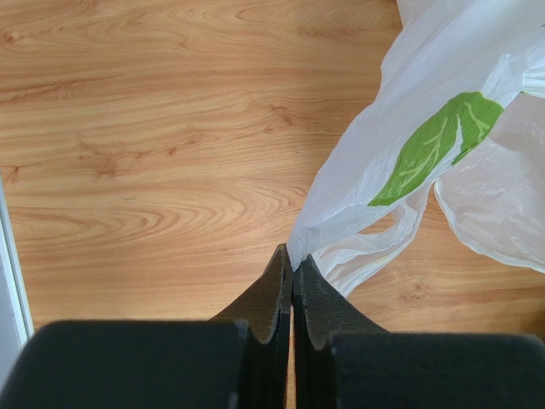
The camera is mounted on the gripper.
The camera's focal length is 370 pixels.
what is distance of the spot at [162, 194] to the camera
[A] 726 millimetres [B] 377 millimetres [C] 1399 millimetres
B
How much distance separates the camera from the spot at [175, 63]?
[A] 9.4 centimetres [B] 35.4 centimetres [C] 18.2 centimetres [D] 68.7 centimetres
B
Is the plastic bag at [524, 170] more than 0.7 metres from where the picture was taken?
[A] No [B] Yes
A
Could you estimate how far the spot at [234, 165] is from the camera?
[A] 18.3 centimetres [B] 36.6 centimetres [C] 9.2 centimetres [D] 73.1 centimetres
B
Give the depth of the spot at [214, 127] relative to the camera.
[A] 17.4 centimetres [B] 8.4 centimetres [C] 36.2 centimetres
C
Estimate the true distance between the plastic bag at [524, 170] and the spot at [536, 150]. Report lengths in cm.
1.9 centimetres.
